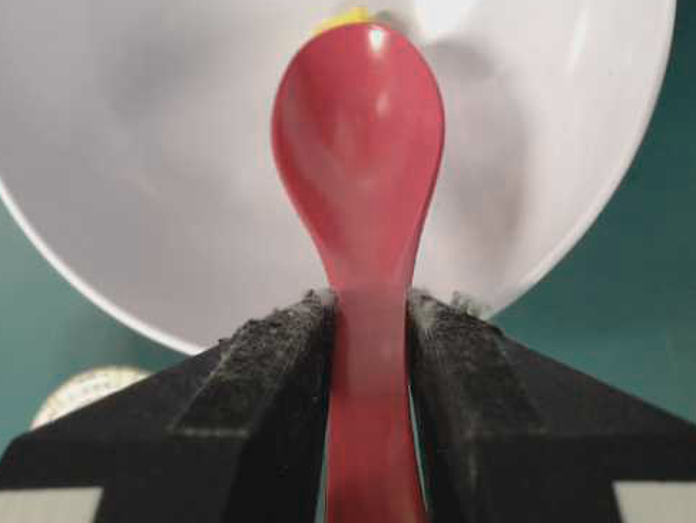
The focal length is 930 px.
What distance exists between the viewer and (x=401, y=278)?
0.165 m

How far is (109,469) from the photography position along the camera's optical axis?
82mm

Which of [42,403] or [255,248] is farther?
[42,403]

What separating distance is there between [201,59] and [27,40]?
44mm

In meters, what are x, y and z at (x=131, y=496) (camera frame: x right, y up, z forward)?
(-0.018, -0.020, 0.079)

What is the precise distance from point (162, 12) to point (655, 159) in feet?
0.412

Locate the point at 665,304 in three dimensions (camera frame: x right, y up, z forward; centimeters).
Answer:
(8.0, -1.1, 23.3)

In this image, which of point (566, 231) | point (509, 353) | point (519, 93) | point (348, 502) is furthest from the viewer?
point (519, 93)

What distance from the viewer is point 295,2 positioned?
233mm

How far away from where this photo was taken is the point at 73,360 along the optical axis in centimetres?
27.7

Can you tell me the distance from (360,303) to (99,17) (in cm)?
10.4

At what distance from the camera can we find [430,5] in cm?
22.6

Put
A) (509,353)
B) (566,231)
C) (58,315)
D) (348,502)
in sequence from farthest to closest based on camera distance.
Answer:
(58,315) → (566,231) → (348,502) → (509,353)

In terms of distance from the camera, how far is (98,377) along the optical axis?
24.1cm

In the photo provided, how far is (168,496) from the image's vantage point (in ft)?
0.258

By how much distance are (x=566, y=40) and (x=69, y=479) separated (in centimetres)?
15.3

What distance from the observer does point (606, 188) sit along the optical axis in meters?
0.168

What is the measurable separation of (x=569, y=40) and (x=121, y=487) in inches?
5.96

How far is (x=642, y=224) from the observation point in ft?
0.757

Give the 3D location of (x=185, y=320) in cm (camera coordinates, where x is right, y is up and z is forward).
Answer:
(-3.6, -1.3, 20.7)

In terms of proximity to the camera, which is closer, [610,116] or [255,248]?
[610,116]

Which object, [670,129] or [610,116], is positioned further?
[670,129]
